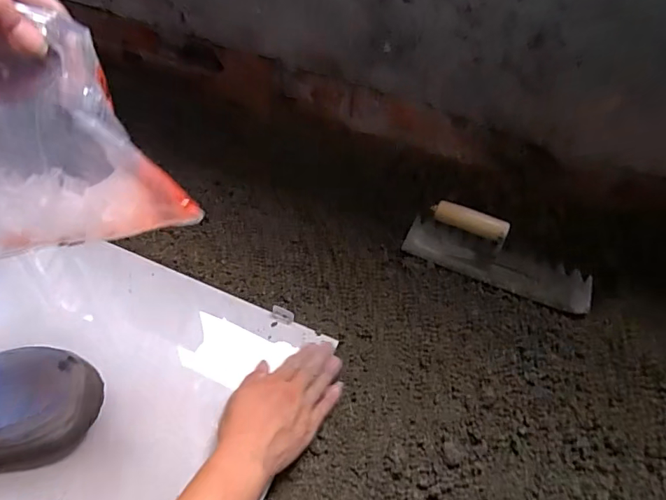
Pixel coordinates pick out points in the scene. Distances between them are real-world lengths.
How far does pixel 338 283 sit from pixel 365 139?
13.49 inches

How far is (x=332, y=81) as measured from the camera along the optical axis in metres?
0.801

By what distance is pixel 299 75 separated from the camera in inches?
32.12

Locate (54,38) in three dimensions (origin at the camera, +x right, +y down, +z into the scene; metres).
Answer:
(-0.173, -0.131, 0.280)

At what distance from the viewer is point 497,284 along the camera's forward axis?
0.659 metres

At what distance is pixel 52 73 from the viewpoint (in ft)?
0.910

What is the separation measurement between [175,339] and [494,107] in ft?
1.940

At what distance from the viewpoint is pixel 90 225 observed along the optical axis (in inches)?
14.01

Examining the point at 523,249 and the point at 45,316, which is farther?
the point at 523,249

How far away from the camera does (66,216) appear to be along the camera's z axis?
1.158 ft

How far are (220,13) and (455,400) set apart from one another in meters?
0.725

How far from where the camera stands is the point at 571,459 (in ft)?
1.668

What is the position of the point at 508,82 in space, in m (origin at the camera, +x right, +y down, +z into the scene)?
(0.267, -0.254, 0.688)

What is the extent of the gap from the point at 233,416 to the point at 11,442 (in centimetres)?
20.4

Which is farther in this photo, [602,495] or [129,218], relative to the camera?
[602,495]

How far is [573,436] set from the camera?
1.726 ft

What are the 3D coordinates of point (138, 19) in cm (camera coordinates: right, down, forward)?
(-37.8, -44.6, 87.6)

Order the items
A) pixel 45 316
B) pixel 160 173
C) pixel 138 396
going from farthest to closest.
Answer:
pixel 45 316
pixel 138 396
pixel 160 173

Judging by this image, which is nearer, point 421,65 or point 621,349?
point 621,349

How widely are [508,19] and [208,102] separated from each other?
60.2 centimetres

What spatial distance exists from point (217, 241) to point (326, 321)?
0.680 ft

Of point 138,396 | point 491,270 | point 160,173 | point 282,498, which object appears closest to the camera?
point 160,173

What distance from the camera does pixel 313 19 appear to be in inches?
28.75
